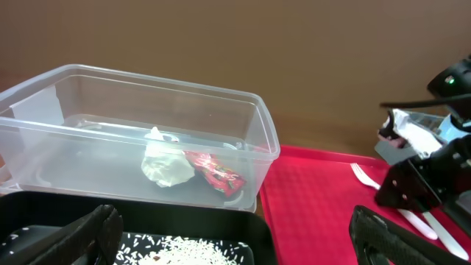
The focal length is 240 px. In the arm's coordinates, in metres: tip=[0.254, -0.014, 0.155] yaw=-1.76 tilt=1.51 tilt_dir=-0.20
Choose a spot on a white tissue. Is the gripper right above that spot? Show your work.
White tissue: pixel (167, 168)
Where the gripper would land: below the picture
Offset right in the picture: about -0.056 m
Offset up in the picture: about 0.146 m
Picture right, in the arm's axes = (cos(yaw), sin(yaw)) = (cos(-1.76), sin(-1.76)) = (-0.188, -0.982)
Picture up, in the arm's axes = (-sin(yaw), cos(yaw)) = (0.982, -0.188)
Move = offset right * picture right + offset up * picture up = -0.056 * (-0.188, -0.982) + 0.146 * (0.982, -0.188) = (0.154, 0.028) m
New position = tip + move = (0.254, -0.014) + (0.154, 0.028) = (0.408, 0.014) m
Distance to move = sqrt(0.154^2 + 0.028^2) = 0.157 m
Lined up (within 0.02 m)? 0.157 >= 0.02, so no
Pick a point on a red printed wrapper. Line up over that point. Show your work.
Red printed wrapper: pixel (224, 179)
Where the gripper would land: below the picture
Offset right in the picture: about 0.009 m
Offset up in the picture: about 0.149 m
Picture right, in the arm's axes = (cos(yaw), sin(yaw)) = (cos(-1.76), sin(-1.76)) = (-0.188, -0.982)
Picture up, in the arm's axes = (-sin(yaw), cos(yaw)) = (0.982, -0.188)
Move = offset right * picture right + offset up * picture up = 0.009 * (-0.188, -0.982) + 0.149 * (0.982, -0.188) = (0.145, -0.037) m
New position = tip + move = (0.254, -0.014) + (0.145, -0.037) = (0.399, -0.051) m
Distance to move = sqrt(0.145^2 + (-0.037)^2) = 0.150 m
Already lined up (within 0.02 m)? 0.150 >= 0.02, so no
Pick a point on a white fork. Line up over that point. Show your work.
White fork: pixel (438, 232)
Where the gripper would land: below the picture
Offset right in the picture: about 0.332 m
Offset up in the picture: about 0.160 m
Picture right, in the arm's axes = (cos(yaw), sin(yaw)) = (cos(-1.76), sin(-1.76)) = (-0.188, -0.982)
Picture up, in the arm's axes = (-sin(yaw), cos(yaw)) = (0.982, -0.188)
Move = offset right * picture right + offset up * picture up = 0.332 * (-0.188, -0.982) + 0.160 * (0.982, -0.188) = (0.095, -0.356) m
New position = tip + move = (0.254, -0.014) + (0.095, -0.356) = (0.349, -0.370) m
Distance to move = sqrt(0.095^2 + (-0.356)^2) = 0.368 m
Already lined up (within 0.02 m)? 0.368 >= 0.02, so no
